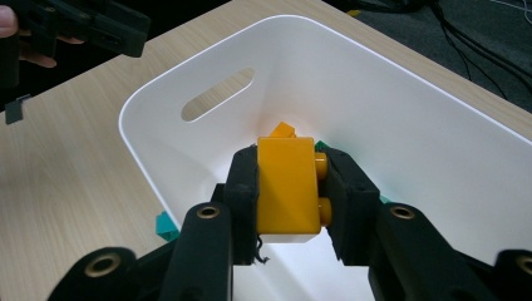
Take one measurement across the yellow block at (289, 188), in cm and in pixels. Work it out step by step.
True size ≈ 3.3 cm
Opposite edges: (289, 138), (289, 233)
Apparent size = 233 − 138 = 95 px
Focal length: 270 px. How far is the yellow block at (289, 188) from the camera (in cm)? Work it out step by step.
Distance = focal length × true size ÷ apparent size = 270 × 3.3 ÷ 95 = 9.4 cm
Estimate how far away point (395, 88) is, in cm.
20.9
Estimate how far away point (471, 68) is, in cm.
127.4
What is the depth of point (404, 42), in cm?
139.8
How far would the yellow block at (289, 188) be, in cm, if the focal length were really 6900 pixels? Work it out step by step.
Distance = focal length × true size ÷ apparent size = 6900 × 3.3 ÷ 95 = 239.7 cm
